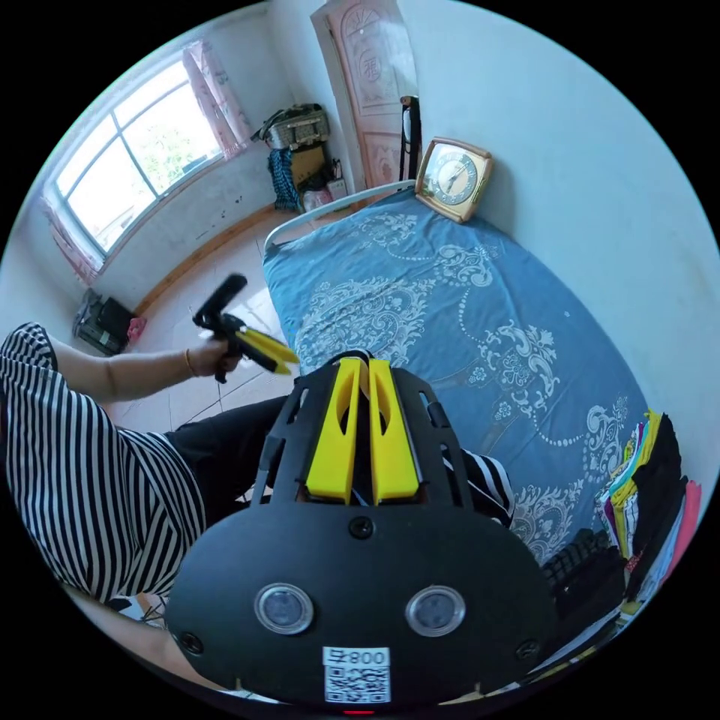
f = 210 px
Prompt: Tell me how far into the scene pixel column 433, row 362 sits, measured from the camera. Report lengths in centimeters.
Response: 47.9

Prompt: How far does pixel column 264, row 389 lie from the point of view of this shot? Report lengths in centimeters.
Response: 111.3

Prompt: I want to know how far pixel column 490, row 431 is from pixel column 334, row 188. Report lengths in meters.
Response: 2.218

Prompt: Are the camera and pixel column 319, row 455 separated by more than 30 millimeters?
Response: yes

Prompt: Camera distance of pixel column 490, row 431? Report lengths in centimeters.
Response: 39.0

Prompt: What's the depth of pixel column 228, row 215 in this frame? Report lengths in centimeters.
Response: 187.2

